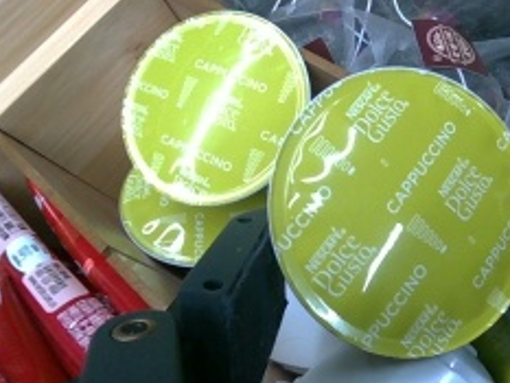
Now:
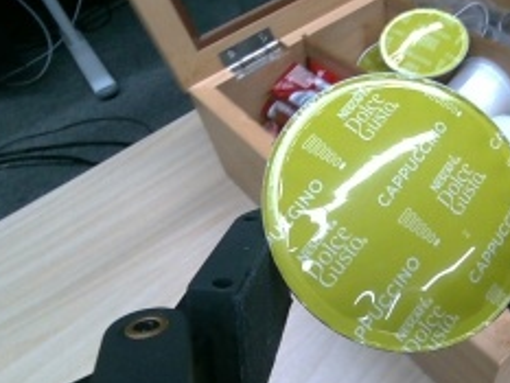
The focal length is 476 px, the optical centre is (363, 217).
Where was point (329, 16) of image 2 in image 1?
[37, 58]
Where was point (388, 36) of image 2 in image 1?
[137, 105]
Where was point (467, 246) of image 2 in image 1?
moved
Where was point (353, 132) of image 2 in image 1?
moved
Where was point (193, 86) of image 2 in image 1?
out of view
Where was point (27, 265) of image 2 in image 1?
out of view
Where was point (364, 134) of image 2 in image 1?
moved
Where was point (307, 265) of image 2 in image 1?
moved
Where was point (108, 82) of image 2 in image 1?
hidden
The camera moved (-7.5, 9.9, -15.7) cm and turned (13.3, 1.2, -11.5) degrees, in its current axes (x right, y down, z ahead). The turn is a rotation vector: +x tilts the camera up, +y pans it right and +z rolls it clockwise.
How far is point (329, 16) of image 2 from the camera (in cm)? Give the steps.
In image 1: (37, 58)
Lens distortion: small
Corrected for the turn = (37, 58) rotated by (-13.3, -1.2, 11.5) degrees = (69, 113)
Disparity in x = 69 - 329 = -260 px
Pixels from centre = 69 - 363 = -294 px
Depth = (focal length * move right - pixels from centre * move ahead) / disparity = (476 * (-7.5) - (-294) * (-15.7)) / (-260) = (-3570 - 4615.8) / (-260) = -8185.8 / (-260) = 31.5 cm
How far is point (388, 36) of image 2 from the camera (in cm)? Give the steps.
In image 1: (137, 105)
Lens distortion: small
Corrected for the turn = (137, 105) rotated by (-13.3, -1.2, 11.5) degrees = (149, 174)
Disparity in x = 149 - 388 = -239 px
Pixels from centre = 149 - 363 = -214 px
Depth = (focal length * move right - pixels from centre * move ahead) / disparity = (476 * (-7.5) - (-214) * (-15.7)) / (-239) = (-3570 - 3359.8) / (-239) = -6929.8 / (-239) = 29.0 cm
